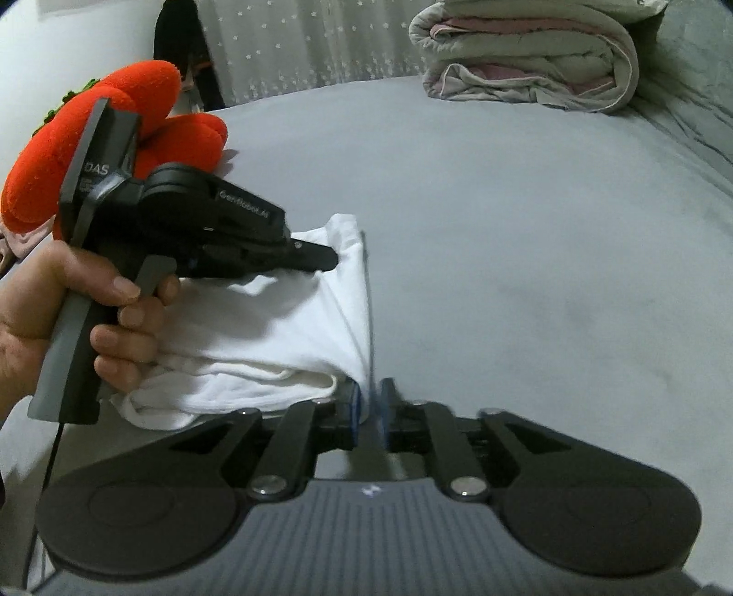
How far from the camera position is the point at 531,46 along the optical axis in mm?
471

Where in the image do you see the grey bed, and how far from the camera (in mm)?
(527, 238), 223 mm

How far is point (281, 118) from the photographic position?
0.703 meters

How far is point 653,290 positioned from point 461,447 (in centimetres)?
19.6

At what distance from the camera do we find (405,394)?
0.155 metres

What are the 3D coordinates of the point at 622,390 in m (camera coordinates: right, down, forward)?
(0.126, 0.042, 0.130)

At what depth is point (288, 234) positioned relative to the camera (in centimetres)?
20.5

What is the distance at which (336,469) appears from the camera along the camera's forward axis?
0.131m

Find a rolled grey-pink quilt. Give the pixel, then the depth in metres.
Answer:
[527, 55], 0.494 metres

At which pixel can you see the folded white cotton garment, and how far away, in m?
(275,321), 0.198 m

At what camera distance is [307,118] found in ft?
2.080

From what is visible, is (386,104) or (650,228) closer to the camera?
(650,228)

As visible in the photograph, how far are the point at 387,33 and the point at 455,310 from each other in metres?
2.261

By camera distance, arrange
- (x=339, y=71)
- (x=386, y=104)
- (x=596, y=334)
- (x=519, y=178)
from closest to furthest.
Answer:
(x=596, y=334), (x=519, y=178), (x=386, y=104), (x=339, y=71)

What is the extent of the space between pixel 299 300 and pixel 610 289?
19.9cm

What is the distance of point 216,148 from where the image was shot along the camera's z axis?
0.431 meters

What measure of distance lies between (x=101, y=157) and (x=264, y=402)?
6.10 inches

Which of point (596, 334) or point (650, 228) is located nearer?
point (596, 334)

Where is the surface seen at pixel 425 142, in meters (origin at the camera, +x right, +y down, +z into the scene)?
(0.074, -0.211, 0.402)

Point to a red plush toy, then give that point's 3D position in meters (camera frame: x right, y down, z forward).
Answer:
[137, 105], at (-0.287, -0.248, 0.294)

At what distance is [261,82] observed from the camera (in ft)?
6.102

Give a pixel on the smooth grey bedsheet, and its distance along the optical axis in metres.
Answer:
[504, 229], 0.235 metres
